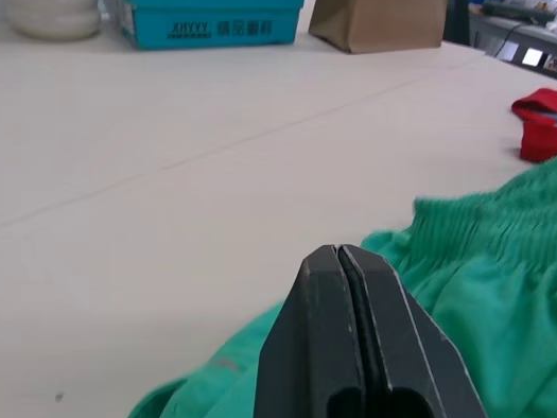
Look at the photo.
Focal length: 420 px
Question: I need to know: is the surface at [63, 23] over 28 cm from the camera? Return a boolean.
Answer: true

